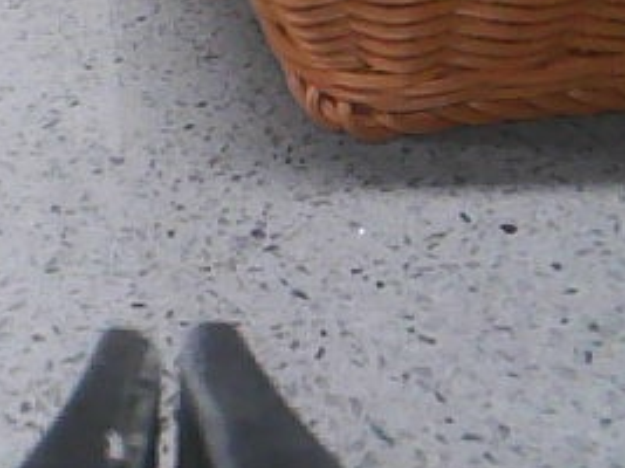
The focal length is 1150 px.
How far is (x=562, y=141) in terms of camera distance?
23.7cm

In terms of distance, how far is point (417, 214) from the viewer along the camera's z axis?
21.7 centimetres

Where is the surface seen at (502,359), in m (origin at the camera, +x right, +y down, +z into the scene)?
(0.029, 0.019, 0.190)

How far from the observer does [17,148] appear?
22.3cm

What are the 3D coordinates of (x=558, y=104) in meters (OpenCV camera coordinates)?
(0.047, -0.025, 0.229)

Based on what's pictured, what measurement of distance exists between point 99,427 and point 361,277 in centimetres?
11.6

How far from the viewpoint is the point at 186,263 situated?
20.1 cm

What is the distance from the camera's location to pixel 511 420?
181 mm

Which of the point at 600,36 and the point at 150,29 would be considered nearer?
the point at 600,36

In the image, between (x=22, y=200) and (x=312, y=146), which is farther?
(x=312, y=146)

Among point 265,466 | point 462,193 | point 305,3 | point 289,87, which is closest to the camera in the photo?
point 265,466

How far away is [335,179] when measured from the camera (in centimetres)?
22.3

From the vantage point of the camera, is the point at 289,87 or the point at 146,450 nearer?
the point at 146,450

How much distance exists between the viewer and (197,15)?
0.267 metres

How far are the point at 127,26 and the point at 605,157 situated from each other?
10.8 centimetres

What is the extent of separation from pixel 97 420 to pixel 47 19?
0.188 meters

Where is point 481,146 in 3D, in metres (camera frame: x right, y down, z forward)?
(0.033, -0.018, 0.234)

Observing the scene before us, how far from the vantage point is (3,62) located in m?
0.246

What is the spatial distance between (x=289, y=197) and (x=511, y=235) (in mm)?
40

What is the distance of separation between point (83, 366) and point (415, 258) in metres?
0.062

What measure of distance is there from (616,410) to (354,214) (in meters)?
0.057

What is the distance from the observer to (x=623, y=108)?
0.235 m

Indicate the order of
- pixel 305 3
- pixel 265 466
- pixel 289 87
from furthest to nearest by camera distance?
pixel 289 87
pixel 305 3
pixel 265 466
